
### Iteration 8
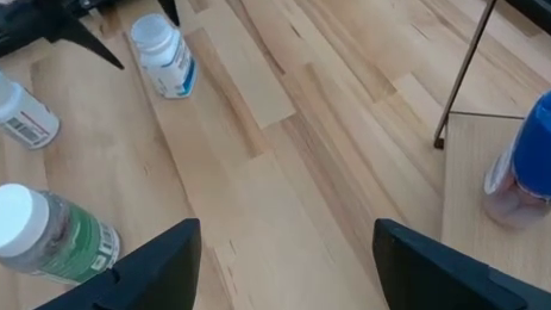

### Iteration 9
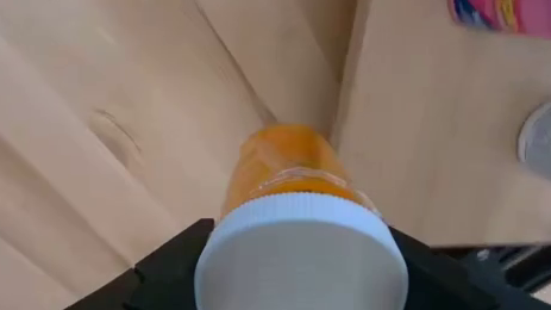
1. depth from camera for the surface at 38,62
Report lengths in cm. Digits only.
20.0
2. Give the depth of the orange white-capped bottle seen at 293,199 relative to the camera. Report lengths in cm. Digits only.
7.2
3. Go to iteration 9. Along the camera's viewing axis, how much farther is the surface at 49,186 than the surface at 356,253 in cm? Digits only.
15.4
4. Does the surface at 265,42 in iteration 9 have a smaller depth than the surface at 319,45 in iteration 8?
Yes
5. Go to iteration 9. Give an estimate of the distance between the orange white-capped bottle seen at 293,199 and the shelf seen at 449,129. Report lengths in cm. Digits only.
18.1
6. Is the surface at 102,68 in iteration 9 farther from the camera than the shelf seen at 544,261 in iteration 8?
No
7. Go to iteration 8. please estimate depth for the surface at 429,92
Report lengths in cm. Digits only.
38.5
